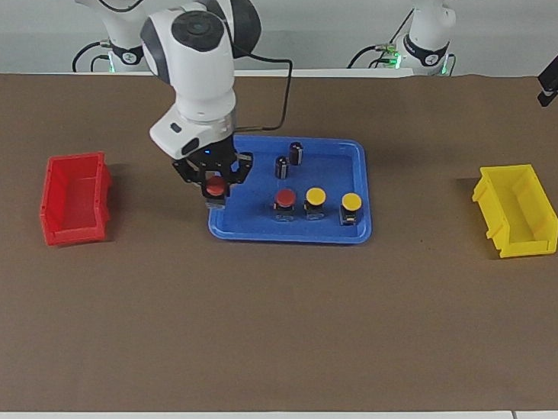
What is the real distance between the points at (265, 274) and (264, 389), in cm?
20.8
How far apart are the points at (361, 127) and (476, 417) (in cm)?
64.2
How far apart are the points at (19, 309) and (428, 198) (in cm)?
85.1
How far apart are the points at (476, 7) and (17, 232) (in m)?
1.76
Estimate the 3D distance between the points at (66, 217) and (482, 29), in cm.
173.7
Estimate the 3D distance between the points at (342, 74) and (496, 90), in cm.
40.1
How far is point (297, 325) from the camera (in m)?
0.86
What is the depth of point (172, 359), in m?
0.83
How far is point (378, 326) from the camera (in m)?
0.87
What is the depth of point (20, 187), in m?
1.03
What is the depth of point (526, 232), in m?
0.98
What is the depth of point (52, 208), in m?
0.94
